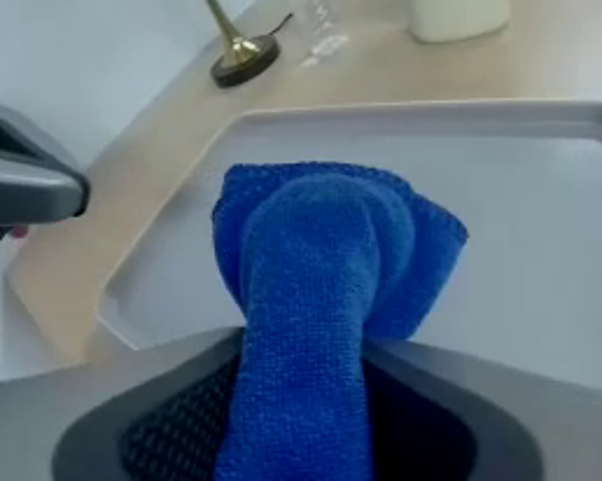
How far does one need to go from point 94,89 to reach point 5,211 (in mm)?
570

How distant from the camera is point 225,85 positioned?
0.533 meters

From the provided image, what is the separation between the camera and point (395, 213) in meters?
0.114

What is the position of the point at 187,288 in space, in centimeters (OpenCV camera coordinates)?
(-9.5, 4.2, 29.6)

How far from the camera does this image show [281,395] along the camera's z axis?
8.2 centimetres

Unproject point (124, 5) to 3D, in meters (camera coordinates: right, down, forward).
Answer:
(-0.367, -0.456, 0.564)

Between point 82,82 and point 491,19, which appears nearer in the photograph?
point 491,19

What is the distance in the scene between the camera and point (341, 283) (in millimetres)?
99

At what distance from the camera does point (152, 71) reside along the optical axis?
65.4 cm

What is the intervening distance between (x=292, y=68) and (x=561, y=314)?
0.455 metres

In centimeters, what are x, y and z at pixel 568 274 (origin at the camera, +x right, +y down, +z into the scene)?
(14.8, 2.5, 17.2)

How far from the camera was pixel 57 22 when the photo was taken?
0.477 metres

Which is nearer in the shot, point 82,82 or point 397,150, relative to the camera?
point 397,150

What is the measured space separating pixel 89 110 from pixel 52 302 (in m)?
0.378

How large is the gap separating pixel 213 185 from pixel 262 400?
30.6cm

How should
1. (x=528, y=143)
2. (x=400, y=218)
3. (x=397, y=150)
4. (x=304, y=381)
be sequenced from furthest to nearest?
1. (x=397, y=150)
2. (x=528, y=143)
3. (x=400, y=218)
4. (x=304, y=381)

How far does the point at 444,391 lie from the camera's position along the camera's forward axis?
72 mm

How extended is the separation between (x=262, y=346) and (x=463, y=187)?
0.654 ft

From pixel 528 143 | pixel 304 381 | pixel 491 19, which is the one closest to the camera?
pixel 304 381

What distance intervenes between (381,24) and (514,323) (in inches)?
17.87

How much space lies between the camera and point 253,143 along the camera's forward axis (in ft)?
1.232

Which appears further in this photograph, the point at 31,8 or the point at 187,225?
the point at 31,8

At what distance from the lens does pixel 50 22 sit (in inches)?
18.43
